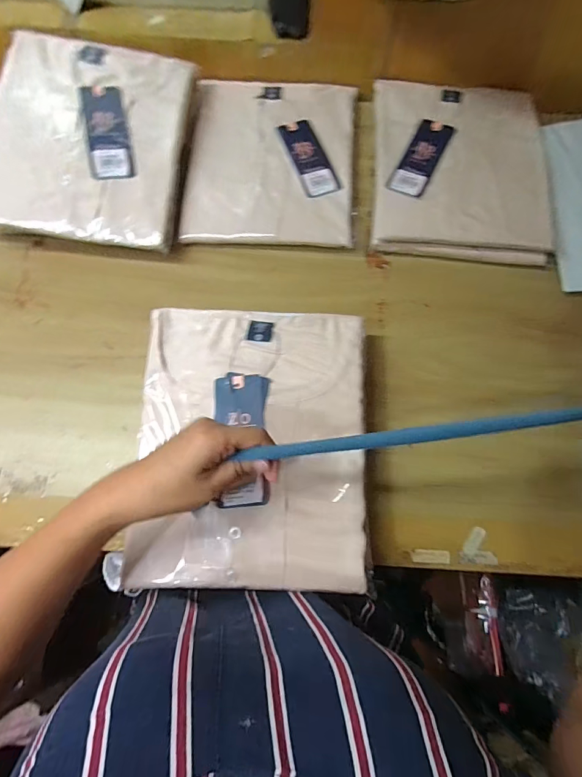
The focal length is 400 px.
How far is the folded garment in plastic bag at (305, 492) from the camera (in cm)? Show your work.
Endpoints: (246, 312), (246, 589)
True span ~ 25.5 cm
Span in the image = 589 - 312 = 277 px
Depth = focal length * true span / span in the image = 400 * 25.5 / 277 = 36.8 cm
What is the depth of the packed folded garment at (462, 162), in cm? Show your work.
Endpoints: (463, 88), (463, 260)
True span ~ 21.2 cm
Span in the image = 260 - 88 = 172 px
Depth = focal length * true span / span in the image = 400 * 21.2 / 172 = 49.3 cm
